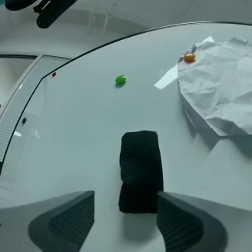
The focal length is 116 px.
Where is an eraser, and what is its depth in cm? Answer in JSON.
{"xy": [140, 171], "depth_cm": 13.8}
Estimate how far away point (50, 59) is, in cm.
101.2
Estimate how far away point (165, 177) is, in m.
0.162
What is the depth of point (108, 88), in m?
0.294
